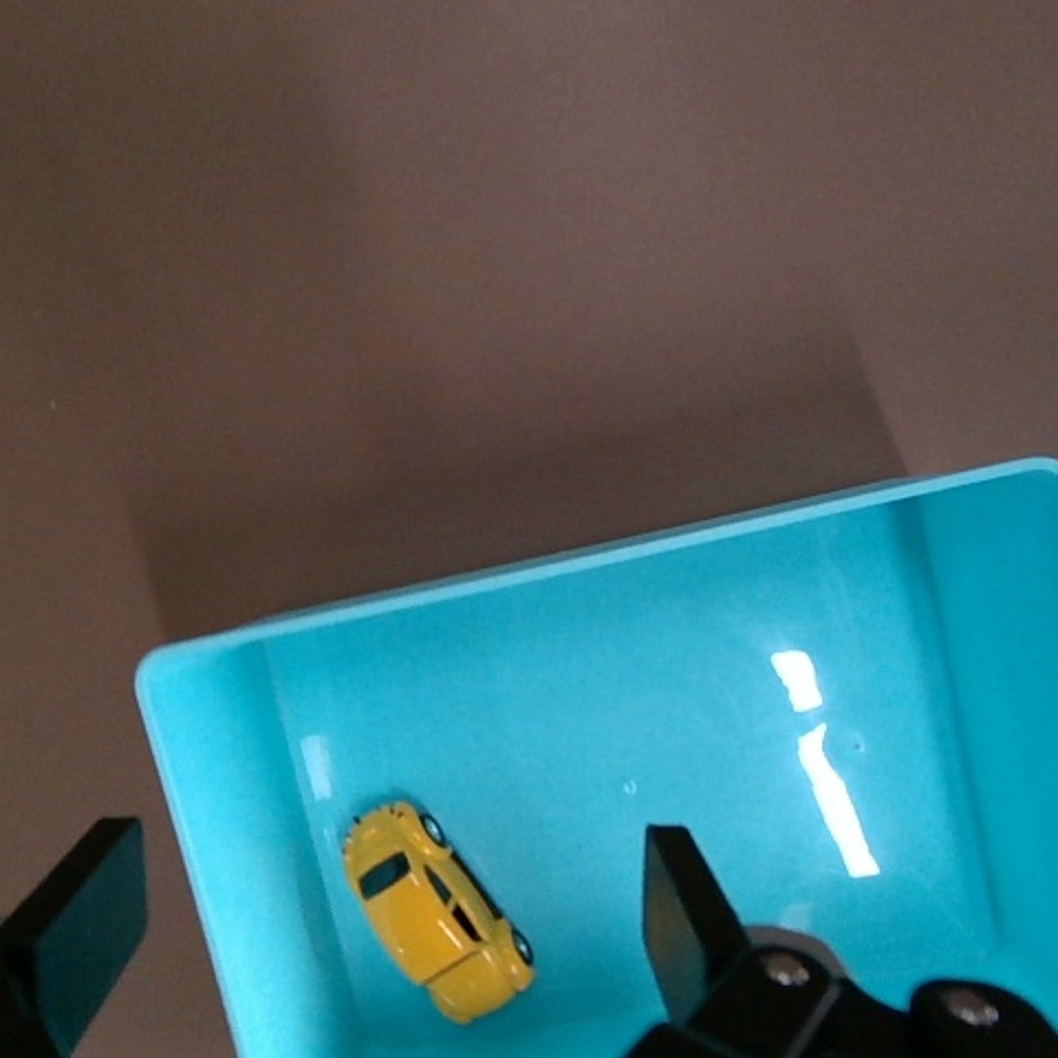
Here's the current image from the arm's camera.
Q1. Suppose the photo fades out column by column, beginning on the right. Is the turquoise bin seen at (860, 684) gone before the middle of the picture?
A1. yes

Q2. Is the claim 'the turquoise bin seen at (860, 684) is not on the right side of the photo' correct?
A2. no

